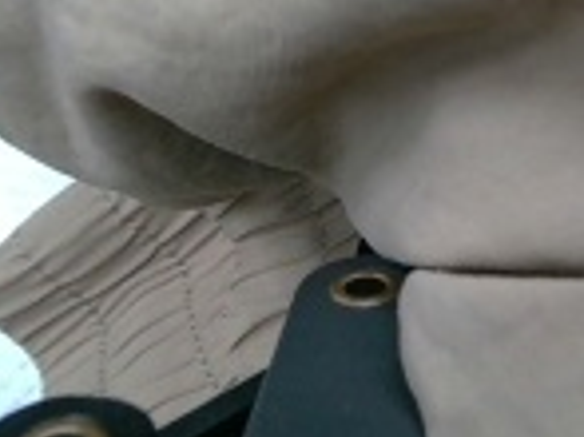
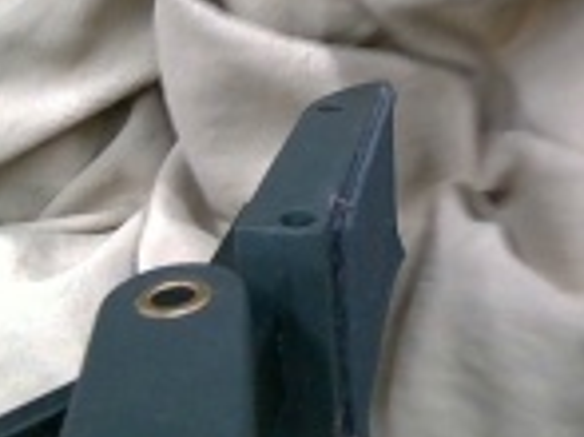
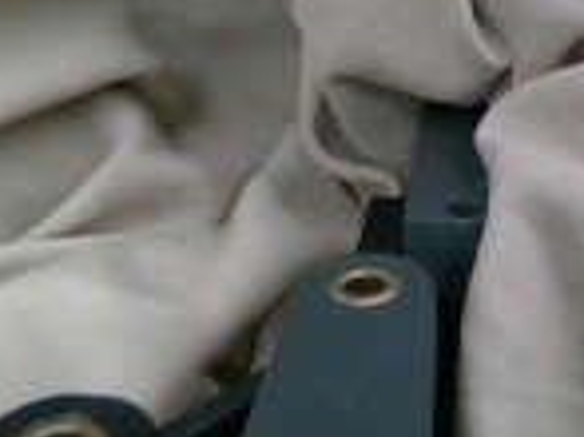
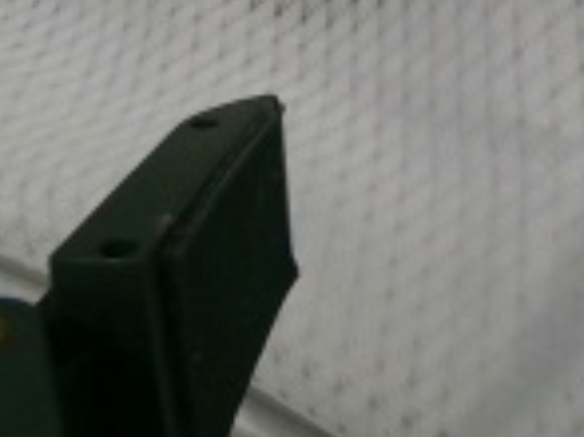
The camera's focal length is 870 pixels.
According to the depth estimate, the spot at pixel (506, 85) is 19.3cm from the camera.
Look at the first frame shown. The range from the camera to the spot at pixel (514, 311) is 6.9cm.
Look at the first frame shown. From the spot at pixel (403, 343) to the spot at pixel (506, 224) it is 1.4cm.
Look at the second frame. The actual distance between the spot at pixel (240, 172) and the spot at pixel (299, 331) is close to 10.3cm.
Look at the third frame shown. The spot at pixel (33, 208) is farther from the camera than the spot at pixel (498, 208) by 7.4cm.
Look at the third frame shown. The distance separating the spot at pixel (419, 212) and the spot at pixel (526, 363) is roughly 1.8cm.
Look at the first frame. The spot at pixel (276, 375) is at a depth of 7.1cm.
